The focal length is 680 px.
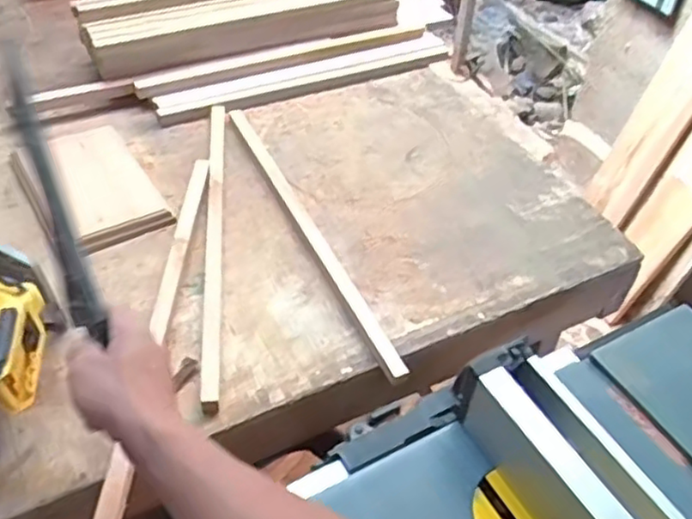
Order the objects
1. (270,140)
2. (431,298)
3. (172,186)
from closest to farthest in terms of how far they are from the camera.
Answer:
(431,298), (172,186), (270,140)

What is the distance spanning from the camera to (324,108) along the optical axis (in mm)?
1070

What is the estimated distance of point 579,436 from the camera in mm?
589

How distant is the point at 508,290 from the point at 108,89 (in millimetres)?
646

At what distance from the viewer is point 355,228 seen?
868 mm

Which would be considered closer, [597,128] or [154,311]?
[154,311]

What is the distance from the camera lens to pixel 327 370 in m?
0.702

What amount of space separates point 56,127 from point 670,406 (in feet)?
2.762

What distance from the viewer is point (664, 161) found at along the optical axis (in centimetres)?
180.5

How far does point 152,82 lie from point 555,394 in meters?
0.737

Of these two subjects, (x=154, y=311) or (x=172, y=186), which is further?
(x=172, y=186)

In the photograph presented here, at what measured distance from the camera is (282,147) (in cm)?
97.8

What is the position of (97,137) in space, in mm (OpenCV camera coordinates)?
(-345, -169, 948)

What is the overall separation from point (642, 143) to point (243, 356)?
4.816 ft

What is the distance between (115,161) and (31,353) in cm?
37.2

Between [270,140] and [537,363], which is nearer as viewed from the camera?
[537,363]

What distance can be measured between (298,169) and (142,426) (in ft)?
1.817

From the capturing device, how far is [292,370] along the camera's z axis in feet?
2.289

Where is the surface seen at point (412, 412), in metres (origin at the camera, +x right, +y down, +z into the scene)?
(0.065, 0.149, 0.662)

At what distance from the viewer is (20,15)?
1227 mm

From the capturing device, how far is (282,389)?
68.4 cm

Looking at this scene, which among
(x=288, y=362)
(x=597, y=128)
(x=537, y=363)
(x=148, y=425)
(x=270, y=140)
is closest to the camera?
(x=148, y=425)

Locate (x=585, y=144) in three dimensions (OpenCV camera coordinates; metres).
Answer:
(0.804, -0.384, 2.285)
